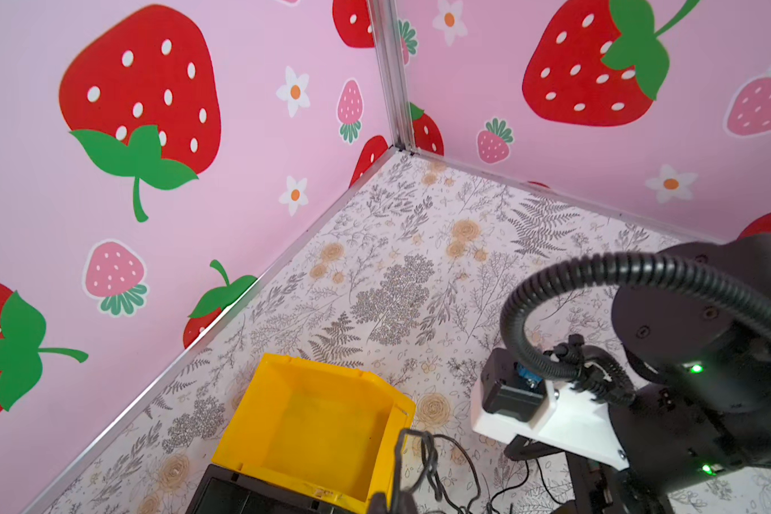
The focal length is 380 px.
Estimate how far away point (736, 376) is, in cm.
15.5
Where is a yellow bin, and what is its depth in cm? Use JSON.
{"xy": [321, 417], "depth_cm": 47.1}
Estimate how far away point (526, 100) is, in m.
0.594
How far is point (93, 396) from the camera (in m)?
0.509
